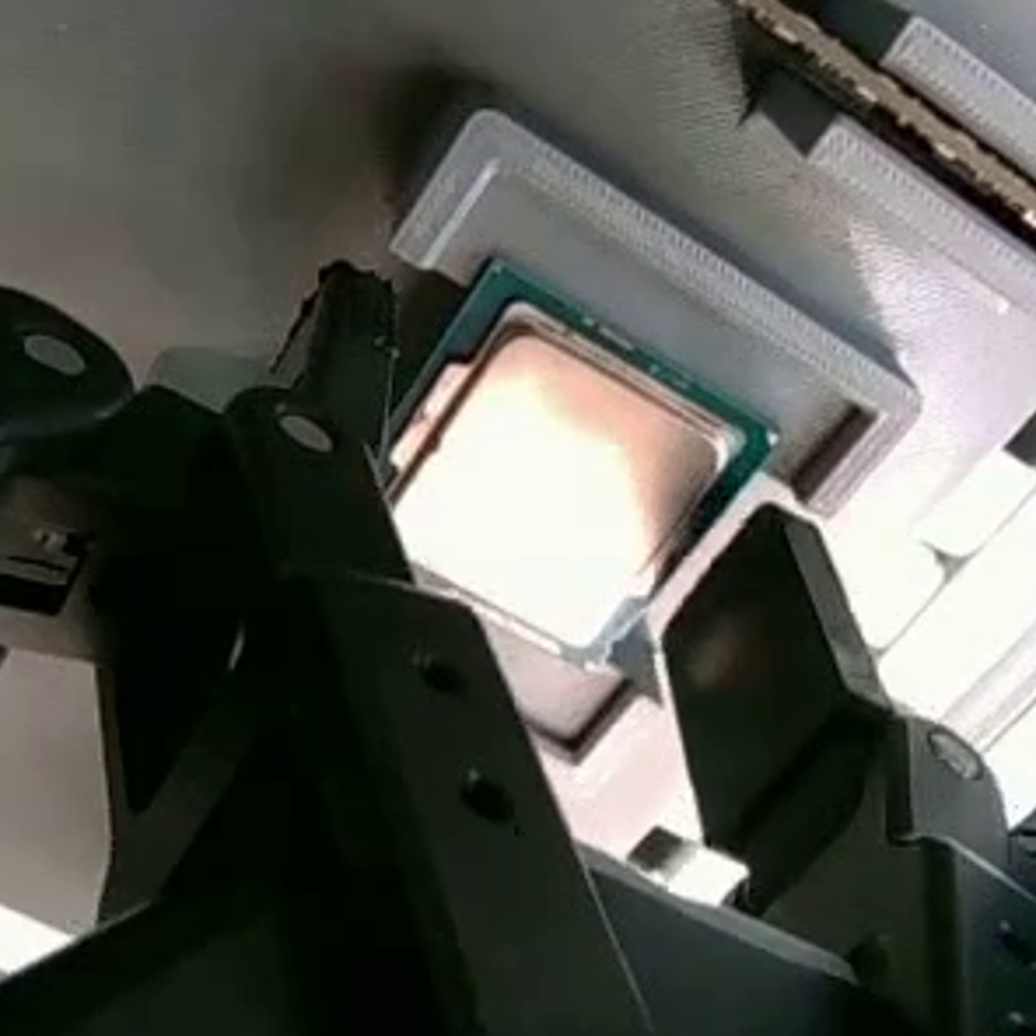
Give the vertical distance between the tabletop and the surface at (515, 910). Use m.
About 0.093m.
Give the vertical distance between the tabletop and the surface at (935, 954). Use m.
About 0.083m.
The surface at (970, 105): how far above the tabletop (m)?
About 0.024m.
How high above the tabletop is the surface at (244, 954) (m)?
About 0.096m.
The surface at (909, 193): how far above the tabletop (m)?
About 0.024m.
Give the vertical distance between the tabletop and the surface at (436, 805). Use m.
About 0.088m.
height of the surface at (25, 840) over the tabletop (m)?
About 0.000m.
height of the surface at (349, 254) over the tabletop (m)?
About 0.000m.
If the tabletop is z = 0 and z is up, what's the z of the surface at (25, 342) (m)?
About 0.047m.
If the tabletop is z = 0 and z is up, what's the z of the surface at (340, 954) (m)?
About 0.094m.
